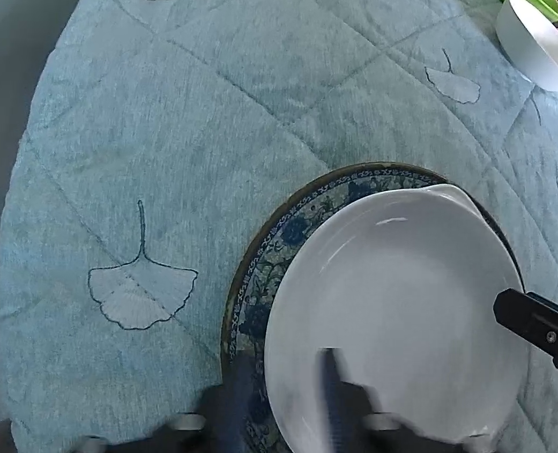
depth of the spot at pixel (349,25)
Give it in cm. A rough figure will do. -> That's 20 cm.
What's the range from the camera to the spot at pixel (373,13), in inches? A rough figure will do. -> 8 in or so.
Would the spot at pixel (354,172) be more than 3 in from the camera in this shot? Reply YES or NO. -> YES.
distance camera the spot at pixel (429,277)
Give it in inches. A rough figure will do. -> Estimated at 6 in.
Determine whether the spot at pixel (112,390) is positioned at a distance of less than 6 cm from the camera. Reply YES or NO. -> NO.
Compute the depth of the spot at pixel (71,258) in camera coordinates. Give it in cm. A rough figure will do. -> Somewhere near 13 cm.
